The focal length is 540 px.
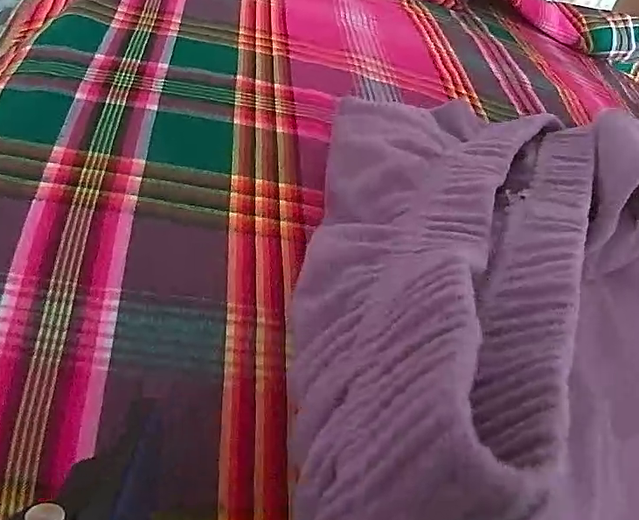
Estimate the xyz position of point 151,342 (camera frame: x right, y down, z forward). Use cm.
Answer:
(-5.3, 2.7, 16.4)

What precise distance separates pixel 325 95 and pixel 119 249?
0.158 m

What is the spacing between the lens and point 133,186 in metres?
0.203

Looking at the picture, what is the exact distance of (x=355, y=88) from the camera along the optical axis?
306 millimetres

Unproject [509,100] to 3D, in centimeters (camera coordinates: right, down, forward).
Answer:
(14.9, -12.2, 38.3)

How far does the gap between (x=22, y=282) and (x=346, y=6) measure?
0.327 meters

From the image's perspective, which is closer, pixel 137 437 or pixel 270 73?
pixel 137 437

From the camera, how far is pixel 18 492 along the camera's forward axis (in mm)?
120

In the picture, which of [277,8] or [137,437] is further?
[277,8]

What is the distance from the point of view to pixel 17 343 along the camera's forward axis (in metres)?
0.146

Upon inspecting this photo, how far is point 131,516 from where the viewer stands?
0.263ft

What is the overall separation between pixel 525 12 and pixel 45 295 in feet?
1.888

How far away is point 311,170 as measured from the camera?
9.61 inches

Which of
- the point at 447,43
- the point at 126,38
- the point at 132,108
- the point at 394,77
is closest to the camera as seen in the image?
the point at 132,108

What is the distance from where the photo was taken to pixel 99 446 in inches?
5.42

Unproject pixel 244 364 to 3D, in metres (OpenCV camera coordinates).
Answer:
(-0.024, 0.034, 0.172)

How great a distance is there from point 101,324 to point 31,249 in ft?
0.132

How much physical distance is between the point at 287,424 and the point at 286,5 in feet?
0.982

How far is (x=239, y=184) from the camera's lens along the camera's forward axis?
0.222 metres

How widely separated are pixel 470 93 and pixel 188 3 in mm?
205

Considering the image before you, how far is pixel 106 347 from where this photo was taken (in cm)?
15.7

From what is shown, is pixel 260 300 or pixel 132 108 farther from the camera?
pixel 132 108

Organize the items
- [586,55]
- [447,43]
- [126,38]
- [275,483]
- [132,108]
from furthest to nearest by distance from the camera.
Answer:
[586,55] → [447,43] → [126,38] → [132,108] → [275,483]
